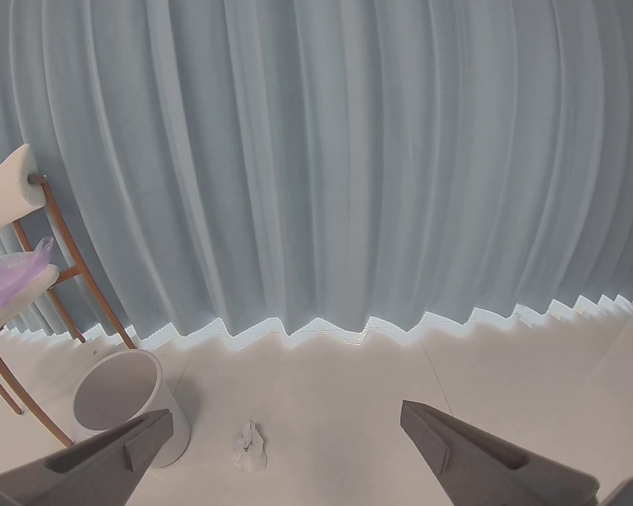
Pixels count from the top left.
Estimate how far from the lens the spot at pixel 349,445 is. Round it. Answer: Roughly 48 cm.
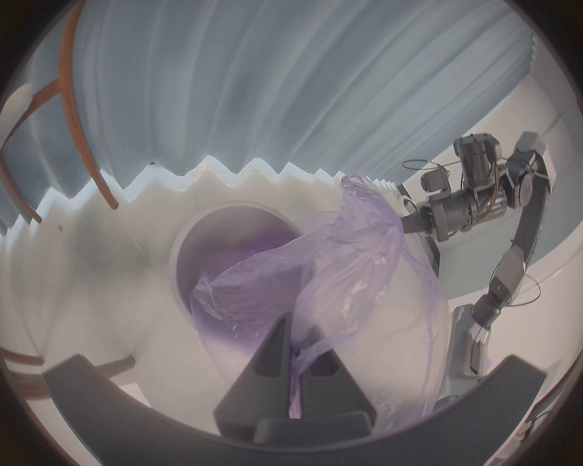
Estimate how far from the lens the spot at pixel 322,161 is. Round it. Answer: Roughly 76 cm.
